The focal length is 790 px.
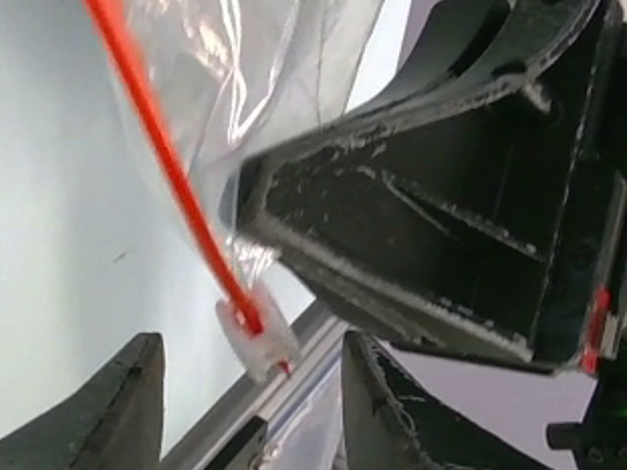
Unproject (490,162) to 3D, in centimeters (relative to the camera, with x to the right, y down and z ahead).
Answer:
(3.8, -1.6, 17.3)

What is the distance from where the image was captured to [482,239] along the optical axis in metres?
0.163

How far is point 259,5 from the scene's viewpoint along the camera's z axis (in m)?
0.299

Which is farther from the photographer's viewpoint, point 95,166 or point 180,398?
point 180,398

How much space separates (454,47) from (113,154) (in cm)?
13.2

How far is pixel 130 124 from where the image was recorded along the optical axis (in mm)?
277

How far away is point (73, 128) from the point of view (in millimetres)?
250

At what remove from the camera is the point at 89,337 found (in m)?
0.307

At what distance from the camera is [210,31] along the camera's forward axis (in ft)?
0.912

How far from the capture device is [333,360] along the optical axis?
64.6 cm

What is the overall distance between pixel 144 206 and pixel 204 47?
68 millimetres

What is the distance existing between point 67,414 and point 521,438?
0.677 m

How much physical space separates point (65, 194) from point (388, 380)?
175 millimetres

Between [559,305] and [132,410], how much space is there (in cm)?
10.2

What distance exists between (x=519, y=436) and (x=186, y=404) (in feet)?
1.304

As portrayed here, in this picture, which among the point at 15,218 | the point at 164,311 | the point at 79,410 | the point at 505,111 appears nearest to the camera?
the point at 79,410

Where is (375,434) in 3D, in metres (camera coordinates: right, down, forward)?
(0.008, 0.025, 0.100)

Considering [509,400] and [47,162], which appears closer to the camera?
[47,162]

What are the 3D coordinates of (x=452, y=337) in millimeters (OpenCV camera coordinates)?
(28, 21, 164)

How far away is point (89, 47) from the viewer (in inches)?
9.48

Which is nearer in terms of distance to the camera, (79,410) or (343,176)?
(79,410)

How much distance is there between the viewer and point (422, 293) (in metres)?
0.153

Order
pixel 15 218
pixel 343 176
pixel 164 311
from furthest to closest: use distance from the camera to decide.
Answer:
pixel 164 311, pixel 15 218, pixel 343 176
